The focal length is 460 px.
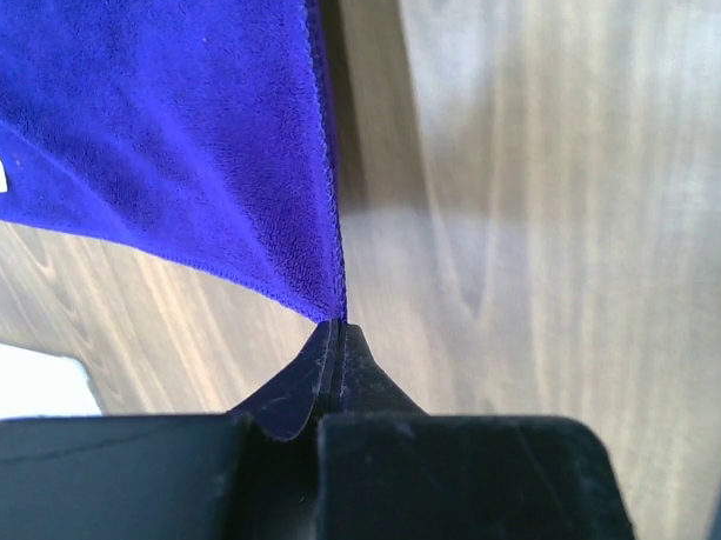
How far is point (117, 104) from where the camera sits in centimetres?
21.3

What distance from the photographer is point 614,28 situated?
5.50 inches

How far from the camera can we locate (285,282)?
0.698 ft

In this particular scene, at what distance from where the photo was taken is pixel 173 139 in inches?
8.28

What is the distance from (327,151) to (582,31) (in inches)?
3.69

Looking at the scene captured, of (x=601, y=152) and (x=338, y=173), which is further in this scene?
(x=338, y=173)

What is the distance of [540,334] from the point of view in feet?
0.65

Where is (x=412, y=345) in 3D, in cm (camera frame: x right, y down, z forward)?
(2.5, 3.7, 22.6)

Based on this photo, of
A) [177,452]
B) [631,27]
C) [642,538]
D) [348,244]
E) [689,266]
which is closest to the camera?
[177,452]

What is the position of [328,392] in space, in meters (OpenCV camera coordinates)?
(-0.006, 0.024, 0.088)

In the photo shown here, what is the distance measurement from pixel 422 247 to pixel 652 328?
0.10 m

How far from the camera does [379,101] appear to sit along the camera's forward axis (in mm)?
176

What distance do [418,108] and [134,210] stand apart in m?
0.15

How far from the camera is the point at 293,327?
25.0 cm

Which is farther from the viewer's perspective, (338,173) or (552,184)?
(338,173)

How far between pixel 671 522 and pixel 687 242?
0.494ft

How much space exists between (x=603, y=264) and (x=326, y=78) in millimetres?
127

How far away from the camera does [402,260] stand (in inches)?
8.08

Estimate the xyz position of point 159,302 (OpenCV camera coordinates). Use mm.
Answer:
(-125, 20, 283)

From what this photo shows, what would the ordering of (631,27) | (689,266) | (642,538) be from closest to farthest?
(631,27)
(689,266)
(642,538)

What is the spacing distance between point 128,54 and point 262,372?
0.587ft

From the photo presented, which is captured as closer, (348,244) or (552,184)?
(552,184)

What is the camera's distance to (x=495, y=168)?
0.565 feet
